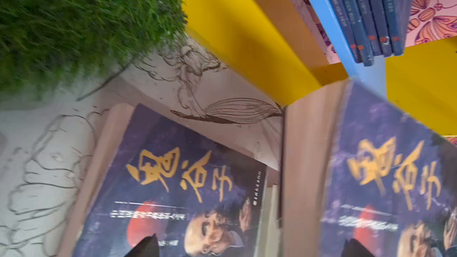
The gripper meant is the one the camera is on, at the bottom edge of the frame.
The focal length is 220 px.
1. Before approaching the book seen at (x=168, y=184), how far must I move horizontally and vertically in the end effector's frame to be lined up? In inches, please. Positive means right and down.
-2.7, 1.5
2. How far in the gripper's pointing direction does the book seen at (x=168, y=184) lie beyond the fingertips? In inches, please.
3.4
